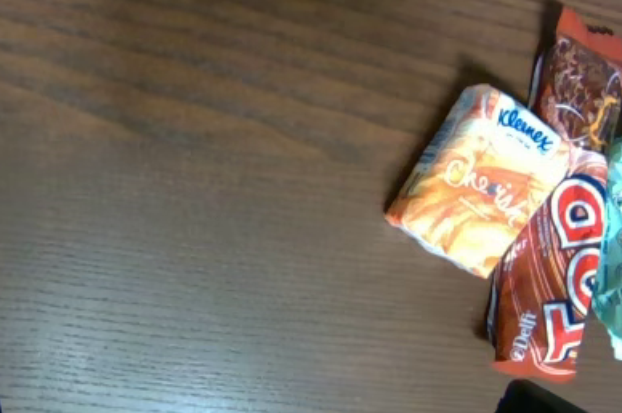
Which side should I shove the orange snack packet at column 492, row 162 from, right or left, so it slides out of the frame across the more distant side edge?
right

Suppose a fan blew on the red snack packet at column 542, row 282 from the side that faces the centre of the picture. Which way would it get pushed, right or left?
right

If you swept your gaze across the photo from one side edge to the other, which edge, left or right, should you start from to reach the red snack packet at column 542, row 282 as late as possible?
left

